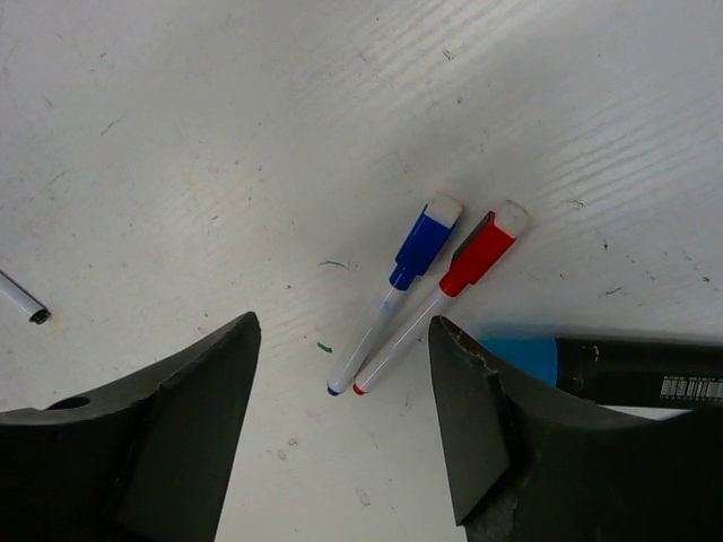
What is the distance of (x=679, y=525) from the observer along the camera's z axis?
0.129 ft

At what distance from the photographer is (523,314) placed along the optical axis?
0.579ft

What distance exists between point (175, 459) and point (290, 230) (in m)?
0.120

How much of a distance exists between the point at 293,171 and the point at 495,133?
0.258 feet

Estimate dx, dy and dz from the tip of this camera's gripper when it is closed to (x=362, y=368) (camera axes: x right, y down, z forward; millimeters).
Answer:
(6, 28, 65)

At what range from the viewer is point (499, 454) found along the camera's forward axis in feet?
0.251

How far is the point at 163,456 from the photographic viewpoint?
0.258ft

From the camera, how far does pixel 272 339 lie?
221 mm

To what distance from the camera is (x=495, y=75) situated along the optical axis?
0.471ft

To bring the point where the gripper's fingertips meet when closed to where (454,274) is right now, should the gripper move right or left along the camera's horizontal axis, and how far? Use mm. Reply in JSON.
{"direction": "right", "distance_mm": 41}

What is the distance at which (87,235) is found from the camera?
22.6cm

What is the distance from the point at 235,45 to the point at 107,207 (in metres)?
0.106

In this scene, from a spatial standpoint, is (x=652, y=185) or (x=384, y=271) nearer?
(x=652, y=185)

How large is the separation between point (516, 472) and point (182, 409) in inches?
2.45

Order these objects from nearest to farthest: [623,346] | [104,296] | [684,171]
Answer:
[684,171], [623,346], [104,296]

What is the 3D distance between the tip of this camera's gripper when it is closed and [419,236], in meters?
0.044

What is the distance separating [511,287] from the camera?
0.173 meters

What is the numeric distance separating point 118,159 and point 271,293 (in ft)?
0.304

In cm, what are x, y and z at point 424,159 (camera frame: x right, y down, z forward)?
(2.3, -4.3, 16.2)

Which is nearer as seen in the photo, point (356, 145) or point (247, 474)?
point (356, 145)

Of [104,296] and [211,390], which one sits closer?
[211,390]

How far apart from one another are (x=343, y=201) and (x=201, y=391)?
0.335ft

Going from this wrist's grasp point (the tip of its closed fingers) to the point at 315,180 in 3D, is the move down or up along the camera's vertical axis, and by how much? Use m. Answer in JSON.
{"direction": "up", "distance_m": 0.056}

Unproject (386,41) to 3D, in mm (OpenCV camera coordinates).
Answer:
(8, -80, 148)

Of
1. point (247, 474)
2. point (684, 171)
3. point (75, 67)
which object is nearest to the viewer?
point (684, 171)

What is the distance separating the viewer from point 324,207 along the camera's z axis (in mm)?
182

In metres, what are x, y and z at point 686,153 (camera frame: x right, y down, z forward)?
(0.102, -0.039, 0.138)
